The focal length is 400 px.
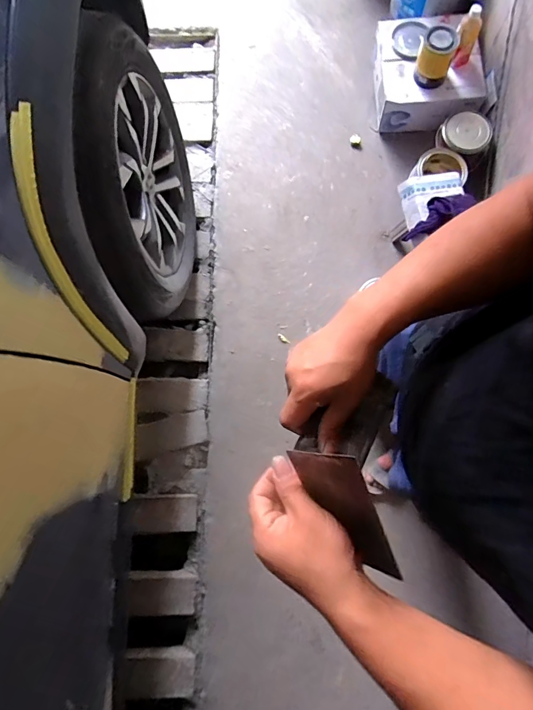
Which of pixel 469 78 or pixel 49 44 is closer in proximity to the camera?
pixel 49 44

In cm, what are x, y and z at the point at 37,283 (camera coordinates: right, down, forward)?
(-31.5, -10.6, 58.5)

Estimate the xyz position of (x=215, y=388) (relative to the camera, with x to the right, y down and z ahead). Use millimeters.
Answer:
(-162, 95, 1378)

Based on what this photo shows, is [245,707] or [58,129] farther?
[245,707]

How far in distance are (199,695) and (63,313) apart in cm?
124.0

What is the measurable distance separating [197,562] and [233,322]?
2.481ft

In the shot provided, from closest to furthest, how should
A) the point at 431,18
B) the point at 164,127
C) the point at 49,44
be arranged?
1. the point at 49,44
2. the point at 164,127
3. the point at 431,18

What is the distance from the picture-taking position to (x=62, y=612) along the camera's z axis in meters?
1.173

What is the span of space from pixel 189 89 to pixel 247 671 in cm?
202.3

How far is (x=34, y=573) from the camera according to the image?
3.893ft

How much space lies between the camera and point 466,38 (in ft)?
3.920

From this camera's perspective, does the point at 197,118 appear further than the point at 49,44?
Yes

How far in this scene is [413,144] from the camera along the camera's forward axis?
1.437m

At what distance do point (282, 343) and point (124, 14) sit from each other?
1002 millimetres

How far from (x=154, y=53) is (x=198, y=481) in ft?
5.529

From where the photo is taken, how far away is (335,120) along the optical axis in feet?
4.869

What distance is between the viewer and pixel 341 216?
141.1 centimetres

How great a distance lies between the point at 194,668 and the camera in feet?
4.335

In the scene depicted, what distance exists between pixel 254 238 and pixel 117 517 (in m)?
1.006

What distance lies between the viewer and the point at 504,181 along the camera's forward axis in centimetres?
111.3

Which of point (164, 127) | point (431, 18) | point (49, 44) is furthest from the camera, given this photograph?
point (431, 18)

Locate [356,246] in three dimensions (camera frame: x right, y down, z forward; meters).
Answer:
(0.326, -0.402, 1.400)

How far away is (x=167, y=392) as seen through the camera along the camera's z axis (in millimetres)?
1438
